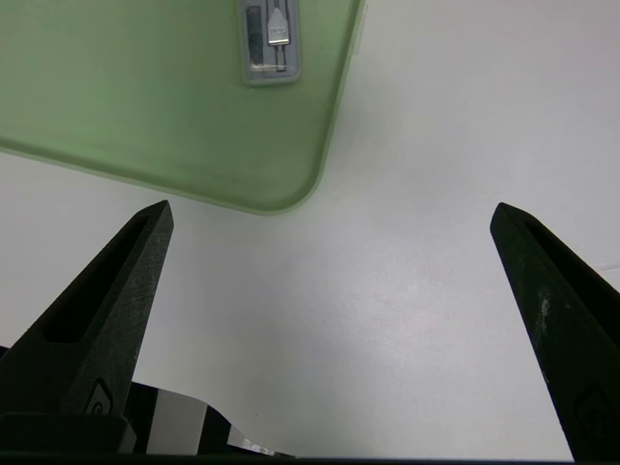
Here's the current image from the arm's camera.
Between pixel (549,166) and pixel (132,240), the one more in the foreground is pixel (132,240).
The grey flat case at (272,42) is at a depth of 24.9 centimeters.
Between pixel (575,367) and pixel (323,81), the greater distance from the camera belongs to pixel (323,81).
In camera coordinates, the green tray at (72,97) has a depth of 26.9 centimeters.
